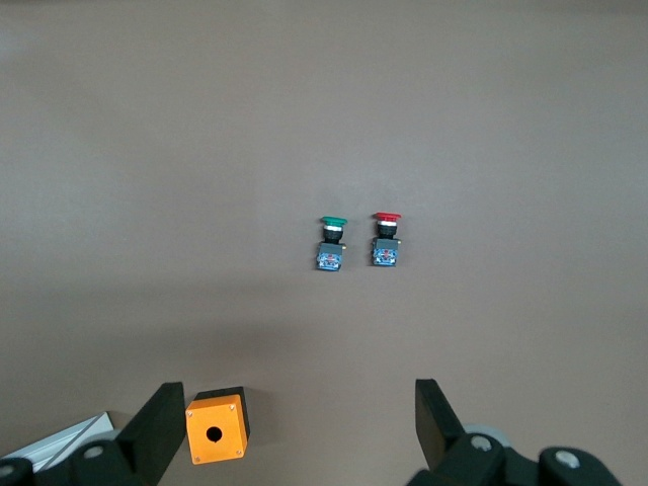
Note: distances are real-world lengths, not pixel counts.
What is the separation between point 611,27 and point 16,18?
34.90 inches

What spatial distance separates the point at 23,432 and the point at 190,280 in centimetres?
35.2

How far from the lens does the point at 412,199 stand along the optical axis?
601mm

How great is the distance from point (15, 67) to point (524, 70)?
29.99 inches

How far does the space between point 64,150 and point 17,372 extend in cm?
34.7

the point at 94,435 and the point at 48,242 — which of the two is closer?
the point at 94,435

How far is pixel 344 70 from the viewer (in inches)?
23.10

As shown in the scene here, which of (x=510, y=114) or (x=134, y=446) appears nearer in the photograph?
(x=134, y=446)

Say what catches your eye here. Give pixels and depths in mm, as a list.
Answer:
- orange box (216, 427): 557 mm

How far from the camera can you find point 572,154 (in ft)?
1.98

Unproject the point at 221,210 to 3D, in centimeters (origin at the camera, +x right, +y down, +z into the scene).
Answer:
(-15.9, -5.2, 59.3)

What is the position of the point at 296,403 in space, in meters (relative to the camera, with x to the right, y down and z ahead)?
(-0.047, 0.249, 0.613)

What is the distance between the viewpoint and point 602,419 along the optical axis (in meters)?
0.63

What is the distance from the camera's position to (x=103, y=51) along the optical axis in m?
0.57

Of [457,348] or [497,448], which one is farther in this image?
[457,348]

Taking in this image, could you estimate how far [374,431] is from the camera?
619mm

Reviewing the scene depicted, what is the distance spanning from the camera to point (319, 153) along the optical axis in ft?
1.95

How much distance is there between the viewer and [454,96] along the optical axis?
1.947 ft
